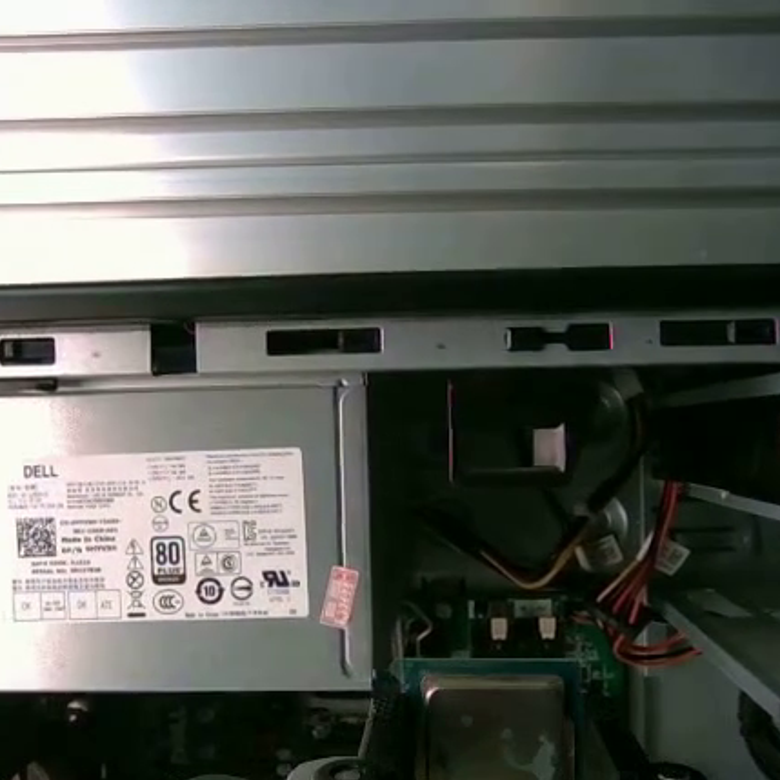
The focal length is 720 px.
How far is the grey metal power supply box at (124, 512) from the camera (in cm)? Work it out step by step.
True size ≈ 7.7 cm
Endpoints: (123, 388), (126, 690)
Size in pixels = √((126 - 123)² + (690 - 388)²) = 302 px
Distance from the camera = focal length · true size / size in pixels = 720 · 7.7 / 302 = 18.4 cm
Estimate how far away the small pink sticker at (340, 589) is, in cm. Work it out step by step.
True size ≈ 1.5 cm
Endpoints: (333, 625), (346, 567)
Size in pixels = √((346 - 333)² + (625 - 567)²) = 59 px
Distance from the camera = focal length · true size / size in pixels = 720 · 1.5 / 59 = 18.3 cm
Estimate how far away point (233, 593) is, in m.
0.181
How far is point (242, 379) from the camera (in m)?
0.179
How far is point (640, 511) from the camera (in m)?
0.327
